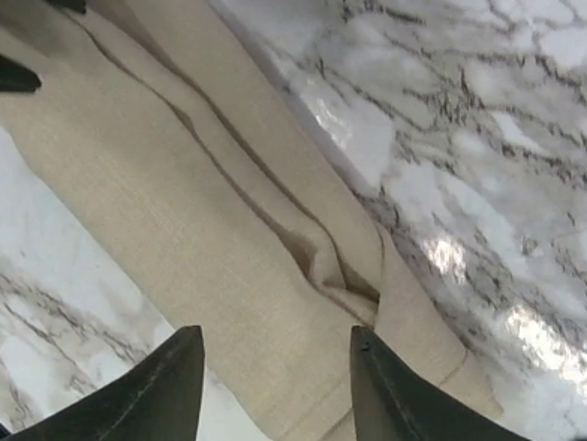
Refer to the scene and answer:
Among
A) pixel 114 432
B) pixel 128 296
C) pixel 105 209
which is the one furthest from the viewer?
pixel 128 296

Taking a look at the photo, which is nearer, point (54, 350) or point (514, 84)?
point (514, 84)

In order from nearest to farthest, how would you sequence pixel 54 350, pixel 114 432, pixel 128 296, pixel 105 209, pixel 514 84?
1. pixel 114 432
2. pixel 514 84
3. pixel 105 209
4. pixel 128 296
5. pixel 54 350

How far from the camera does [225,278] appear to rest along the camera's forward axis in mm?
217

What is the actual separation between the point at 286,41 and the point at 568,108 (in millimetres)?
94

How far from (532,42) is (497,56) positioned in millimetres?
10

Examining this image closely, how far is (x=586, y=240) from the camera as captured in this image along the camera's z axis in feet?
0.623

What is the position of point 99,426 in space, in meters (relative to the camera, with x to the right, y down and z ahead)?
(-0.028, 0.030, 0.083)

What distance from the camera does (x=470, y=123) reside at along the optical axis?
0.632 ft

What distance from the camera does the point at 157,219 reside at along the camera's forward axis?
0.220 metres

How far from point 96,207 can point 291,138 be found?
0.082 meters

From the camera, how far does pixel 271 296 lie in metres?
0.213

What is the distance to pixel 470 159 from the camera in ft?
0.643

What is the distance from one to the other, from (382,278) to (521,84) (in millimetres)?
76

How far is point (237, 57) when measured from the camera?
207 millimetres

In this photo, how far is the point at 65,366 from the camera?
0.294 m

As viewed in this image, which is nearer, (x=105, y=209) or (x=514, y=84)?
(x=514, y=84)

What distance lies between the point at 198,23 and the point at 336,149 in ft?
0.211

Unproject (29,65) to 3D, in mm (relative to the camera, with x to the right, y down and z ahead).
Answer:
(-96, -56, 217)

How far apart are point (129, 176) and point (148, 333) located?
8.4 centimetres

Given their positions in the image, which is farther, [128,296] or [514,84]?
[128,296]

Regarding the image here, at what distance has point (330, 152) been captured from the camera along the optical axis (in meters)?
0.212

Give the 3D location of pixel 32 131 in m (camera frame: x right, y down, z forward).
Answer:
(-0.101, -0.034, 0.229)
